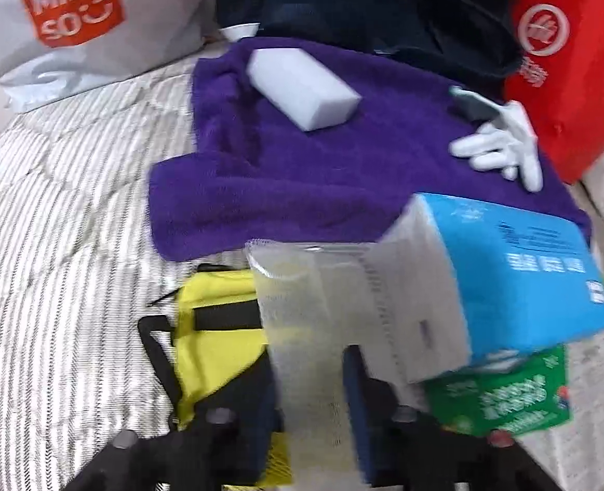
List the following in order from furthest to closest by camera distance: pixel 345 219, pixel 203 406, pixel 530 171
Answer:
pixel 530 171 → pixel 345 219 → pixel 203 406

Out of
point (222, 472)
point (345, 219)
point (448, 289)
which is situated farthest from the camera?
point (345, 219)

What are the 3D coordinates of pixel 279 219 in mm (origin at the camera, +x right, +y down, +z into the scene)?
(-12, -14, 169)

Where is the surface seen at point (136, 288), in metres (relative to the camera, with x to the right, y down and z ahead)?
(-0.090, 0.022, 0.156)

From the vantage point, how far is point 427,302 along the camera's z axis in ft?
0.458

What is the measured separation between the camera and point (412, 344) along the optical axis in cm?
15.1

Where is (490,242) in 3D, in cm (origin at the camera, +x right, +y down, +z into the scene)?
(9.1, -0.3, 13.5)

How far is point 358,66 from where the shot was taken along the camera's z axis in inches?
11.26

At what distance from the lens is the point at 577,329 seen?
123mm

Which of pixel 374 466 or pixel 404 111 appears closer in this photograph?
pixel 374 466

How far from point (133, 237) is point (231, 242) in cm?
6.2

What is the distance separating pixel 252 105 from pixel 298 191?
0.402 ft

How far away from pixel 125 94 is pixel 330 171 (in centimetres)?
21.8

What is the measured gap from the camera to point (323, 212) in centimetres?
17.2

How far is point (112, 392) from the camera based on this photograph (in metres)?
0.123

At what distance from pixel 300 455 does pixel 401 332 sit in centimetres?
8.9

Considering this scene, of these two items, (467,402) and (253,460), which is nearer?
(253,460)

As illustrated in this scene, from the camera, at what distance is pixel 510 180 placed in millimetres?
265

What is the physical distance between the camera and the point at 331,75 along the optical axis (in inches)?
9.19

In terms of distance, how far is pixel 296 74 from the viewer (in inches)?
8.60

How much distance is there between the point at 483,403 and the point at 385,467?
0.411 feet

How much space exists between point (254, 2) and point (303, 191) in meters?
0.270

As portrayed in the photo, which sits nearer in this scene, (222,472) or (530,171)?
(222,472)
